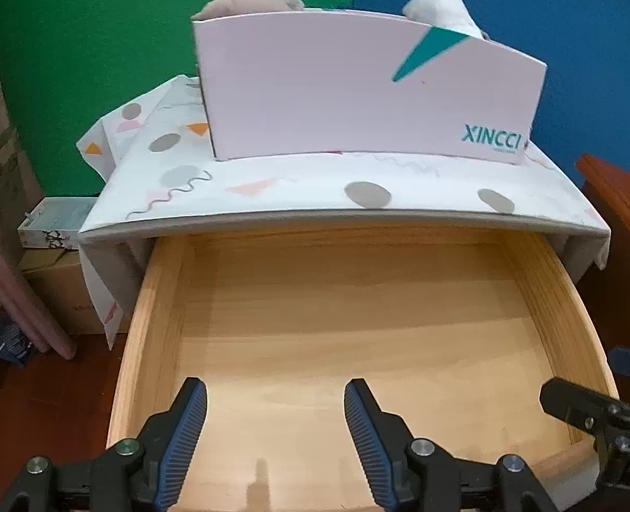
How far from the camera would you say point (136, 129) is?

0.39 m.

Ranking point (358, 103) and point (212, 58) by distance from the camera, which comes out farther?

Point (358, 103).

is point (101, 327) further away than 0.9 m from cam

No.

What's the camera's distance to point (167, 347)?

0.24 m.

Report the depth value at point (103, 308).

0.27 m.

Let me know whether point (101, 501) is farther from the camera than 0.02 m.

Yes.

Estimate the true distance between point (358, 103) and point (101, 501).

0.26 m.

